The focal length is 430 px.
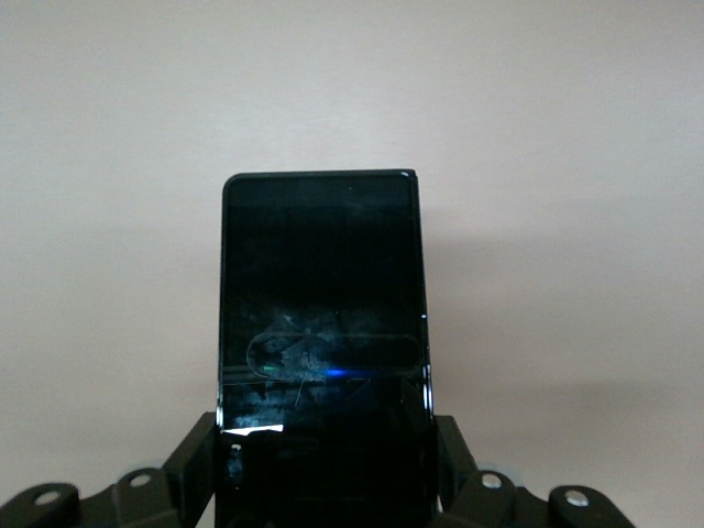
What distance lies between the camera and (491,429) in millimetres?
336

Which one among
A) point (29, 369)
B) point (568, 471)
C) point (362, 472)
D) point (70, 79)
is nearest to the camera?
point (362, 472)

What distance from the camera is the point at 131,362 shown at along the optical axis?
12.60 inches

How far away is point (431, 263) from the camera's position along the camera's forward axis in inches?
12.28

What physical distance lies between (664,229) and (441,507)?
28.7cm

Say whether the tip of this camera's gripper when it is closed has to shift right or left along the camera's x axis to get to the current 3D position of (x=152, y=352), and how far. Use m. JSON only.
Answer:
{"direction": "left", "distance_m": 0.142}

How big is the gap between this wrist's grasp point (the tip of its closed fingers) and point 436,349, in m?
0.175

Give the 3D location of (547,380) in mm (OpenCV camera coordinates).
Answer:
(149, 86, 329)

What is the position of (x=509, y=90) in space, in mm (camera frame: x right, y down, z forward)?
(106, -122, 290)

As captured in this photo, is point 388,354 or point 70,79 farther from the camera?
point 70,79

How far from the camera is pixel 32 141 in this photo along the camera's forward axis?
0.952 feet

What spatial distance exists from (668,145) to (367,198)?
0.279 meters

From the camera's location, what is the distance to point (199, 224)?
0.303 m

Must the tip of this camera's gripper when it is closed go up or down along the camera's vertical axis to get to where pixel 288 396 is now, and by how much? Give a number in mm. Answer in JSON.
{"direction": "up", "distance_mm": 24}

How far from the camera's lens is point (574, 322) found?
321mm

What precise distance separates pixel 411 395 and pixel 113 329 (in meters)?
0.272

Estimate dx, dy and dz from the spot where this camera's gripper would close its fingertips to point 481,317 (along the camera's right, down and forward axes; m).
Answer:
(0.105, -0.026, 0.155)

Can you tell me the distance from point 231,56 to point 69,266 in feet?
0.619

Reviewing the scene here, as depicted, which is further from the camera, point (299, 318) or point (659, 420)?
point (659, 420)

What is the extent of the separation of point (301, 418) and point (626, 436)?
0.328m

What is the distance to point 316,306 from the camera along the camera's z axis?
0.131 m

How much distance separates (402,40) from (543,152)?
12.4 cm

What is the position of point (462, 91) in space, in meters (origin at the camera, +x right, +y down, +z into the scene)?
(0.073, -0.121, 0.289)

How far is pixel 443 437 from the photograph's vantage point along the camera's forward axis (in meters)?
0.134

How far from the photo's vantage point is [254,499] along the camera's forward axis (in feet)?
0.414

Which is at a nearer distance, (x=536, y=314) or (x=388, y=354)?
(x=388, y=354)

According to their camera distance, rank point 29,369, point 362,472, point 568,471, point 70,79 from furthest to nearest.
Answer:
point 568,471, point 29,369, point 70,79, point 362,472
